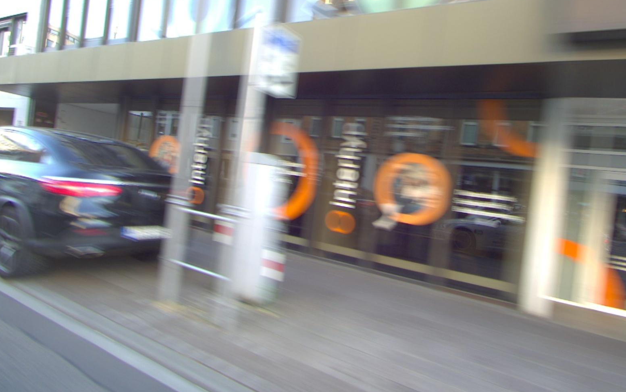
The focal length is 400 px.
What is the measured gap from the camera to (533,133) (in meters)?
6.11

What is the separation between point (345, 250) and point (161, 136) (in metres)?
7.35

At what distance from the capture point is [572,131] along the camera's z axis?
670cm

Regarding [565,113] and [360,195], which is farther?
[360,195]

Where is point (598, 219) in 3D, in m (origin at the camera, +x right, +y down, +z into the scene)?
(4.65, 0.37, 6.24)

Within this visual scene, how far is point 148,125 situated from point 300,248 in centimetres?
611

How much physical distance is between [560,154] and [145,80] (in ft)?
24.8

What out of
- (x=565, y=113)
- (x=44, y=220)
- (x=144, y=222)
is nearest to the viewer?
(x=44, y=220)

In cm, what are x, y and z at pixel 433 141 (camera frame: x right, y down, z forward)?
(266, -116, 863)

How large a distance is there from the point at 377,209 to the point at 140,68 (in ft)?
17.8

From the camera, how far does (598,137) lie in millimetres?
6727

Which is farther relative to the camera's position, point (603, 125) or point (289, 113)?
point (289, 113)

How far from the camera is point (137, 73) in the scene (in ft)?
26.7

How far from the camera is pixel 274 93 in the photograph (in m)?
4.75

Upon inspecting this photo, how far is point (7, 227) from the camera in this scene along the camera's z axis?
188 inches

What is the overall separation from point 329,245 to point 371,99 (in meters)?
2.71

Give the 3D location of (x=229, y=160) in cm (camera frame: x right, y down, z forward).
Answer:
(-190, -79, 930)

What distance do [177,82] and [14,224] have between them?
4193 mm

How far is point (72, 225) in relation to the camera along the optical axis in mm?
4283

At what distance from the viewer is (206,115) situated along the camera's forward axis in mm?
10867

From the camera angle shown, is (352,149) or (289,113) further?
(289,113)

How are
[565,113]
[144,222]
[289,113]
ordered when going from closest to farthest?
1. [144,222]
2. [565,113]
3. [289,113]

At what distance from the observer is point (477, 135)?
829 cm
